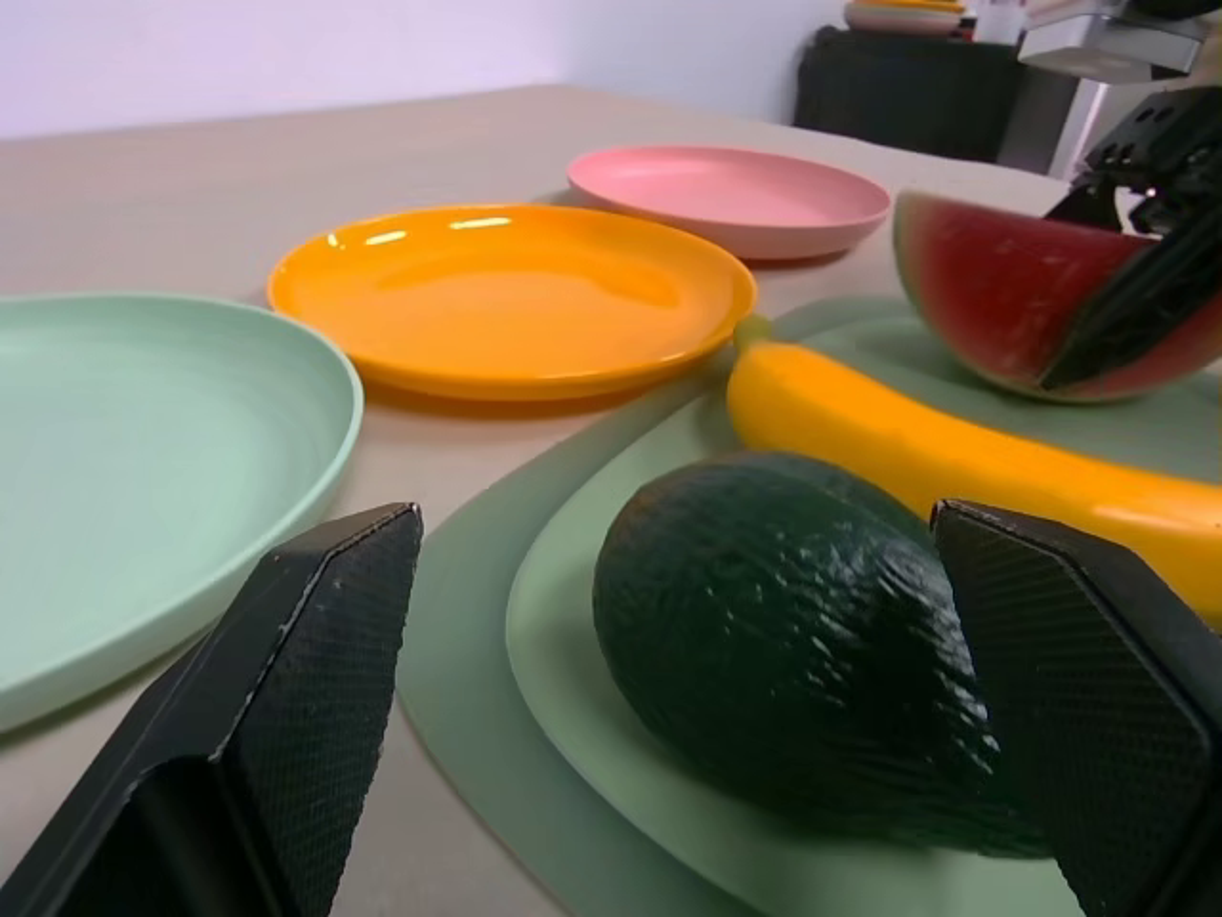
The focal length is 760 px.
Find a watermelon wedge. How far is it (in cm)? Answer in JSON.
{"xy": [999, 281], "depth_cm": 23.3}
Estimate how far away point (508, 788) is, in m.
0.122
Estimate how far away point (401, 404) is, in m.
0.237
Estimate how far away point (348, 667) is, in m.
0.076
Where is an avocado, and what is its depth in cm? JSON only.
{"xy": [778, 621], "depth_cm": 10.0}
